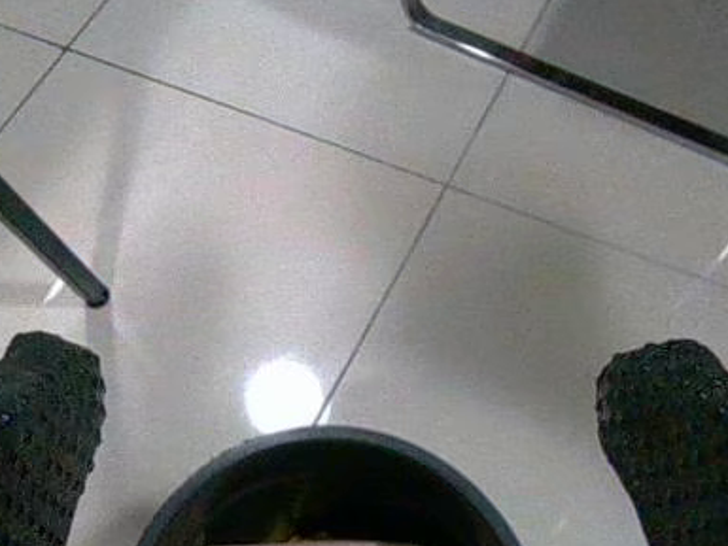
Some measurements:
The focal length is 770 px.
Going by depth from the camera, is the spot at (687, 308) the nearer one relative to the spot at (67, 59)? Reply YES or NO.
YES.
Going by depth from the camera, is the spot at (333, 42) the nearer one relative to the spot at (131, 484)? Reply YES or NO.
NO.
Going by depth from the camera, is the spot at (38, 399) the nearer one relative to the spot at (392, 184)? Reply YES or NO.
YES.
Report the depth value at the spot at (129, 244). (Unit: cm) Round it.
About 86cm.
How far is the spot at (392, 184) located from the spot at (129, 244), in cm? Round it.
About 31cm.
